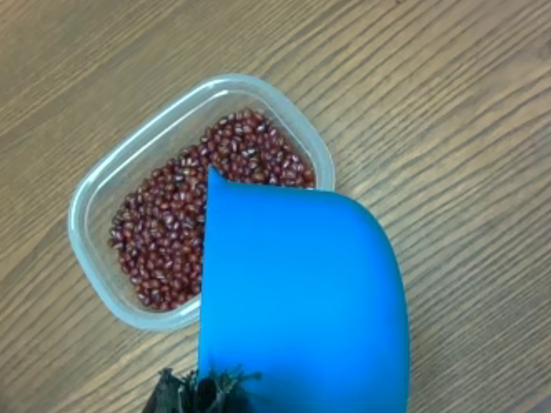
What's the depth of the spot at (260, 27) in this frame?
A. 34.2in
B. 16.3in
B
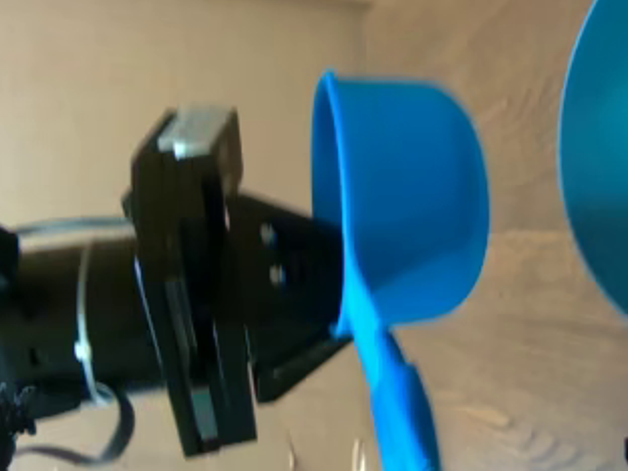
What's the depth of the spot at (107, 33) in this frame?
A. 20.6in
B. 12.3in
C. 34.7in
C
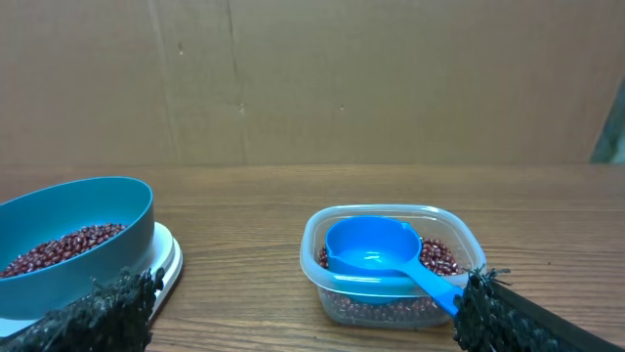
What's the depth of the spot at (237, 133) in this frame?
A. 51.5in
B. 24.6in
B
